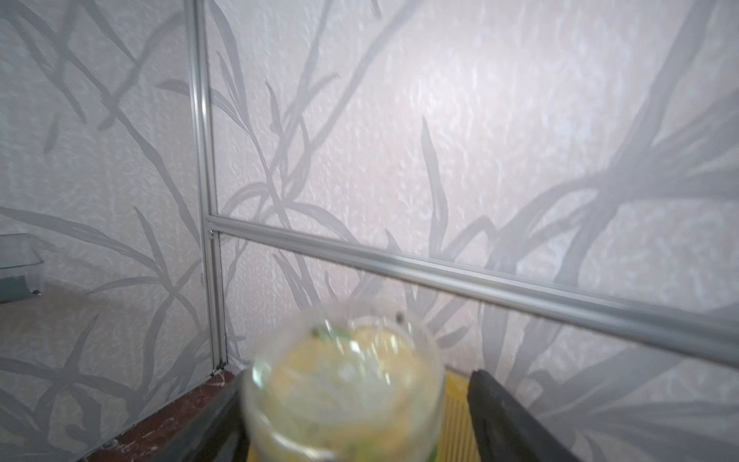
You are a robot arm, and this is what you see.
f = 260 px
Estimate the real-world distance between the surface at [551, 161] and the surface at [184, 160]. I get 74.2 cm.
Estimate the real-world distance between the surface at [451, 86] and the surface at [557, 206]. I get 19.8 cm.
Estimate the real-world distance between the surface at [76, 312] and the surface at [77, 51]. I get 46.4 cm.
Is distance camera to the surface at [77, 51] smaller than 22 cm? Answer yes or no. no
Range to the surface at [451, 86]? About 35.3 cm.
